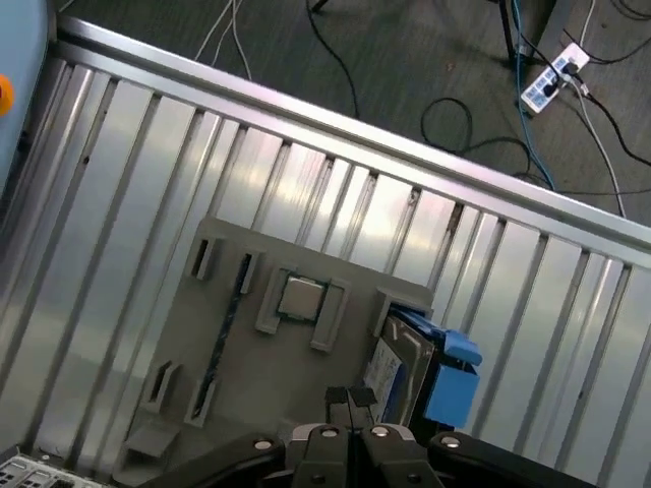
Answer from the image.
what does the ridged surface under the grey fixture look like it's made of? shiny metal, maybe aluminum
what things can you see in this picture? a grey fixture, a chip, a hard drive with a blue part, a black gripper, a ridged metal table, cables and a power strip
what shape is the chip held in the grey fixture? roughly square
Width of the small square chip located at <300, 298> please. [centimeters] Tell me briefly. Close to 3.2 cm.
